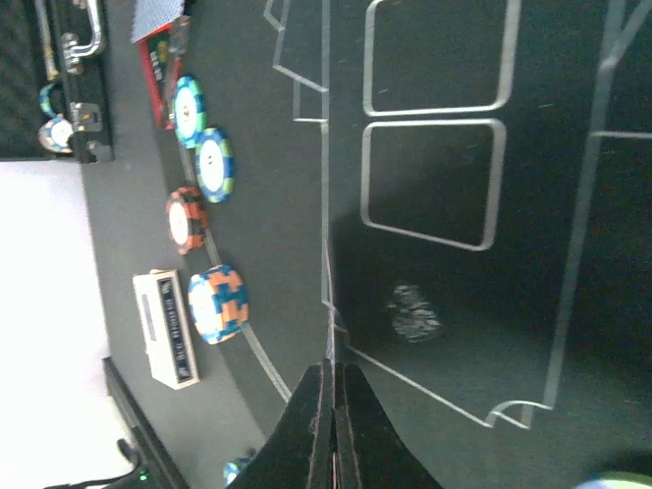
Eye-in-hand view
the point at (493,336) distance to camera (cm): 10.6
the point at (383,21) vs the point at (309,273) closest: point at (383,21)
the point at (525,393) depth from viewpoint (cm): 10.1
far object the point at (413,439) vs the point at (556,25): point at (413,439)
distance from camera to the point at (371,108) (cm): 12.6
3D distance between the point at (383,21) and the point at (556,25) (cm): 5.0
